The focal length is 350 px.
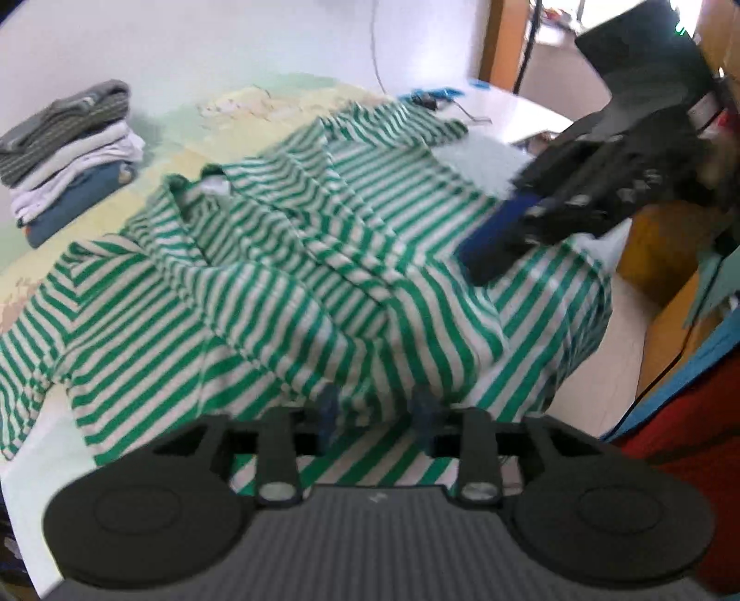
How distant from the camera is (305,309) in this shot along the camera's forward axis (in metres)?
0.217

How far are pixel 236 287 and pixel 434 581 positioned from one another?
0.215m

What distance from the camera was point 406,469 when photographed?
0.189 m

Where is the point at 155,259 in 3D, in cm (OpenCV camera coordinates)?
(-20.3, -4.0, 26.0)

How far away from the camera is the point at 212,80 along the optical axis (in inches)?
22.74

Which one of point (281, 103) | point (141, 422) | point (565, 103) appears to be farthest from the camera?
point (565, 103)

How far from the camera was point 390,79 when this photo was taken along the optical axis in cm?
95.2

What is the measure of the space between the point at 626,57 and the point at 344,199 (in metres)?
0.274

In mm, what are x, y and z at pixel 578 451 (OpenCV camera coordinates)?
(50, 38, 72)

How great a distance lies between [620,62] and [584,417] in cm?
118.5

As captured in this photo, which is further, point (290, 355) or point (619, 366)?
point (619, 366)

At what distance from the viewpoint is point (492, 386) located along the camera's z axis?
22.5 centimetres

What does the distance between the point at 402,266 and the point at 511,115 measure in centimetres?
96.3

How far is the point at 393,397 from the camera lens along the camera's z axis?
0.650 feet

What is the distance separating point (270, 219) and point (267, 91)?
510mm

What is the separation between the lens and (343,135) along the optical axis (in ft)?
1.446

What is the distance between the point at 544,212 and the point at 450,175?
10.50 inches

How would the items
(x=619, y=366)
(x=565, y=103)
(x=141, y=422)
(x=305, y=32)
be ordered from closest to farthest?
(x=141, y=422), (x=305, y=32), (x=619, y=366), (x=565, y=103)

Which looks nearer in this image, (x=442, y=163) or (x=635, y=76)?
(x=635, y=76)

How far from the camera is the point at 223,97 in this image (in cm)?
58.7

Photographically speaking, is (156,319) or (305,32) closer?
(156,319)

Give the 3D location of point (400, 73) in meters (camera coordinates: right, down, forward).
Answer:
(0.061, -0.764, 0.960)

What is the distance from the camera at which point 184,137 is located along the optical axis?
478 mm
